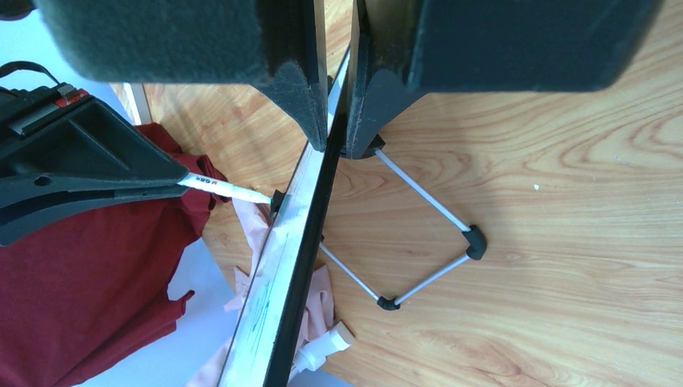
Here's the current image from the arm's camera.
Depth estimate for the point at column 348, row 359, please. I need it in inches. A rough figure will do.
20 in
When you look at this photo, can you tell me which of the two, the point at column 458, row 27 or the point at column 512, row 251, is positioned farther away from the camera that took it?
the point at column 512, row 251
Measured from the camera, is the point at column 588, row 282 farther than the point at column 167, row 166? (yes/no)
no
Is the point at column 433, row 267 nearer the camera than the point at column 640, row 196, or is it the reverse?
the point at column 640, row 196
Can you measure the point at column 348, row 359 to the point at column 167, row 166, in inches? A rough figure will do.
16 in
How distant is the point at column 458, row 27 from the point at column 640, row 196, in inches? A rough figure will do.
7 in
